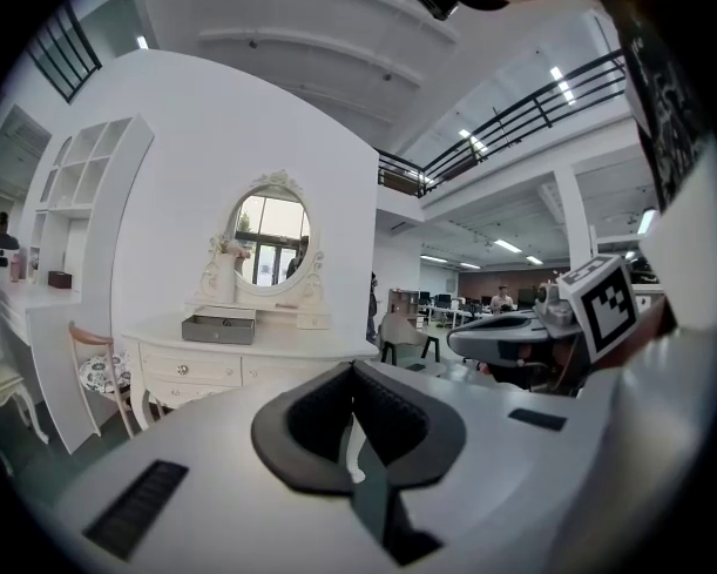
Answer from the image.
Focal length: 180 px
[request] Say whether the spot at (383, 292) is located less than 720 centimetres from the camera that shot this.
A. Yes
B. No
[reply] A
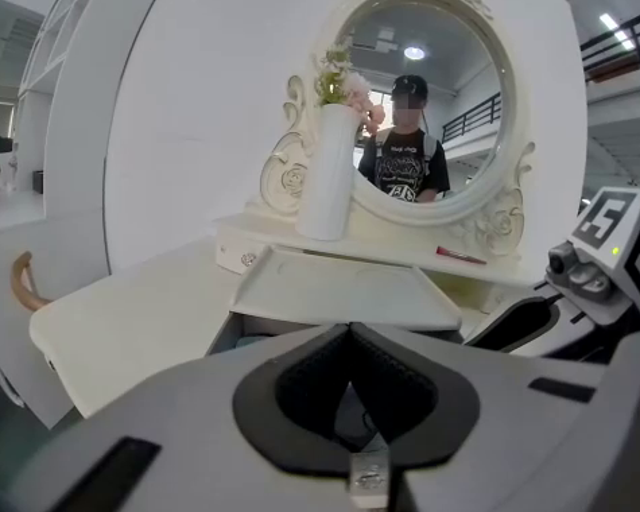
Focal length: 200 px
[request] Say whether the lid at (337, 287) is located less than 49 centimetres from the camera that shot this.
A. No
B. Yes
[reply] B
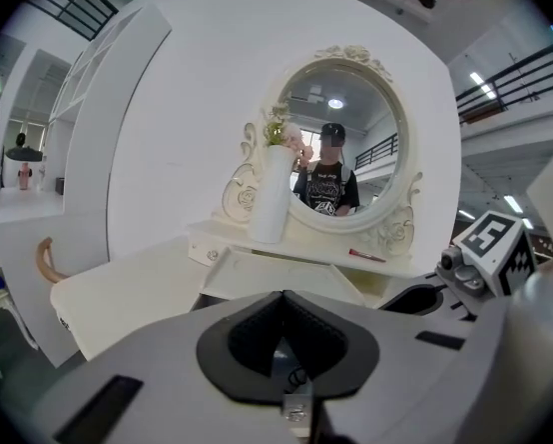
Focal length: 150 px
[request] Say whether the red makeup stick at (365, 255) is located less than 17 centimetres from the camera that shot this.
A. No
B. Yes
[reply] A
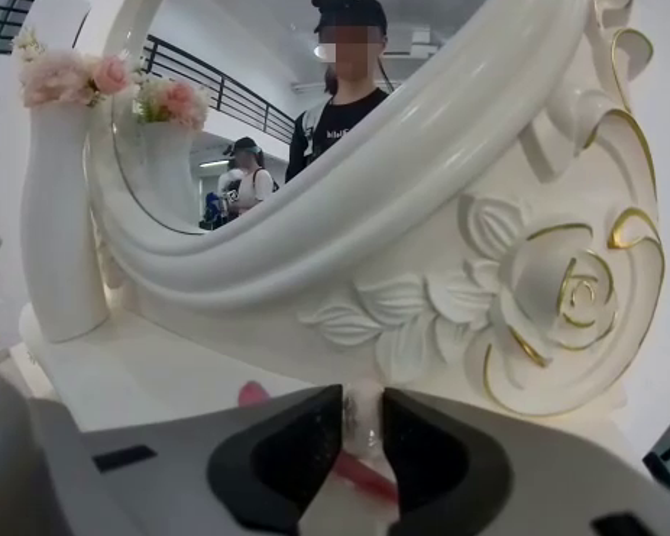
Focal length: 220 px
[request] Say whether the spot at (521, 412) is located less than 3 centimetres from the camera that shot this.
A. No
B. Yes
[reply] A
